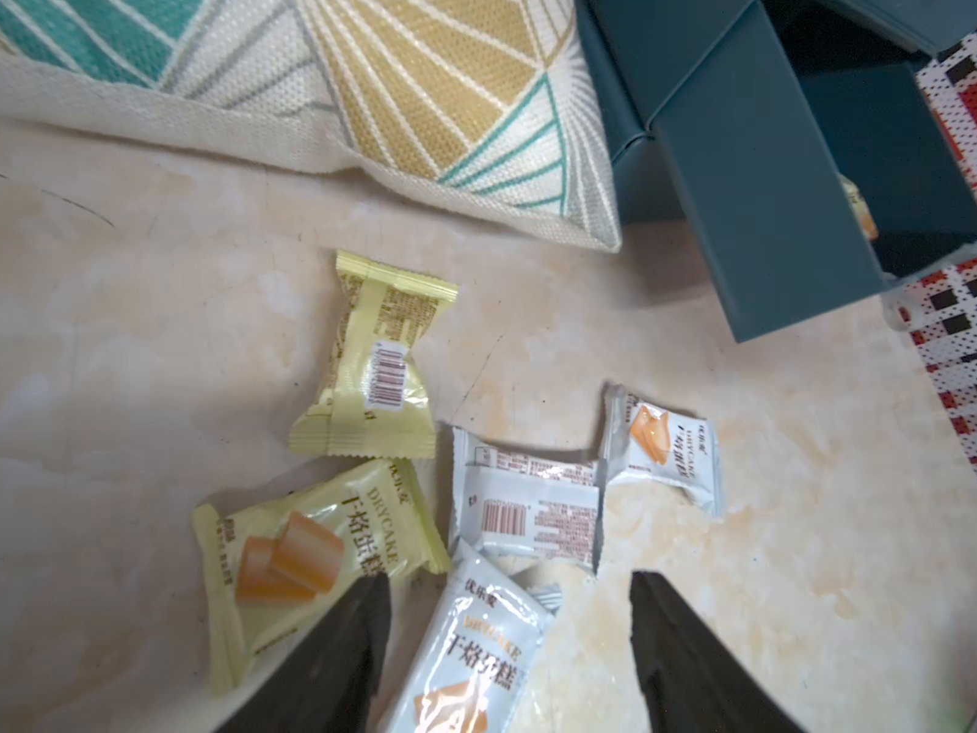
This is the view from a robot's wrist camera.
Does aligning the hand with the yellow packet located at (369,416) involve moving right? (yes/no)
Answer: no
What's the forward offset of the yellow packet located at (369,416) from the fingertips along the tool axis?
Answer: 7.2 cm
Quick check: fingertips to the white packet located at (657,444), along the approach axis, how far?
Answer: 12.3 cm
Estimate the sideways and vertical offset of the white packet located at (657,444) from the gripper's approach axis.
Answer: right 8.4 cm and down 5.4 cm
